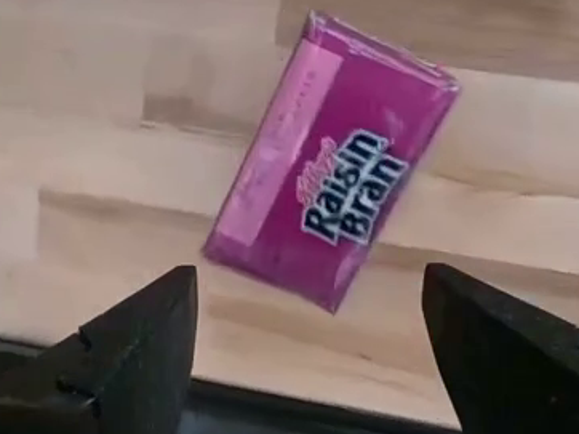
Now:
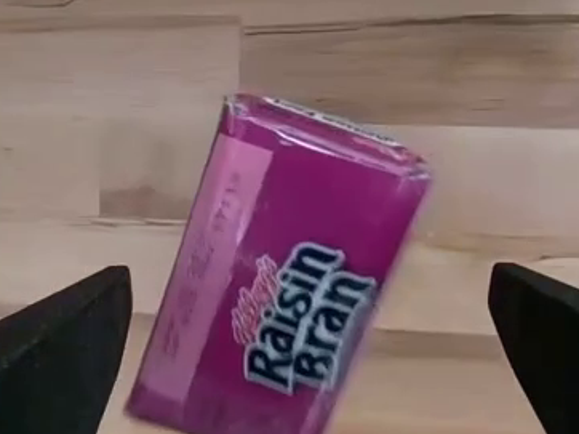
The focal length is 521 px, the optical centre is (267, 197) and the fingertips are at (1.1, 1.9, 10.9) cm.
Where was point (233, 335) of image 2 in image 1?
[296, 196]
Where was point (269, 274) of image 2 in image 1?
[330, 152]
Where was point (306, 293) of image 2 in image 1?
[356, 169]
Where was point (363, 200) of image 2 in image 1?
[407, 103]
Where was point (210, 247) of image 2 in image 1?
[286, 127]
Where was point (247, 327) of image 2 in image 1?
[308, 191]
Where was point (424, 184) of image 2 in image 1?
[453, 96]
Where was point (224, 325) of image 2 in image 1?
[290, 188]
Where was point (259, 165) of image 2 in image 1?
[331, 67]
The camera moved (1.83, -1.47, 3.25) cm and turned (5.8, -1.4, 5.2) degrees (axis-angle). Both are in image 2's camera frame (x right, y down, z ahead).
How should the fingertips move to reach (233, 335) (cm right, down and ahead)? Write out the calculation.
Same point in image 1: (296, 196)
Lens distortion: small
Corrected for the turn = (296, 196) rotated by (-5.8, 1.4, -5.2) degrees = (311, 246)
Parallax in y = 246 - 335 = -89 px
Pixels from centre = 246 - 197 = 49 px
Depth = (focal length · move down - pixels from centre · move ahead) / parallax = (521 · (-1.47) - 49 · 3.25) / (-89) = (-765.87 - 159.25) / (-89) = -925.12 / (-89) = 10.4 cm
Right of the camera = (x - centre x) · depth / focal length = (233 - 267) · 10.4 / 521 = -0.7 cm
Down from the camera = (y - centre y) · depth / focal length = (335 - 197) · 10.4 / 521 = 2.8 cm
Offset = (right, down, depth) - fingertips = (-0.7, 2.8, 10.4) - (1.1, 1.9, 10.9) = (-1.8, 0.9, -0.5) cm
Between the fingers? yes
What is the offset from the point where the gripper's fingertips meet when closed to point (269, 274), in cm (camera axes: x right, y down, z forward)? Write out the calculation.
Same point in image 1: (330, 152)
Lens distortion: small
Corrected for the turn = (330, 152) rotated by (-5.8, 1.4, -5.2) degrees = (341, 199)
Parallax in y = 199 - 274 = -75 px
Pixels from centre = 199 - 197 = 2 px
Depth = (focal length · move down - pixels from centre · move ahead) / parallax = (521 · (-1.47) - 2 · 3.25) / (-75) = (-765.87 - 6.5) / (-75) = -772.37 / (-75) = 10.3 cm
Right of the camera = (x - centre x) · depth / focal length = (269 - 267) · 10.3 / 521 = 0.0 cm
Down from the camera = (y - centre y) · depth / focal length = (274 - 197) · 10.3 / 521 = 1.5 cm
Offset = (right, down, depth) - fingertips = (0.0, 1.5, 10.3) - (1.1, 1.9, 10.9) = (-1.1, -0.4, -0.6) cm
Between the fingers? yes
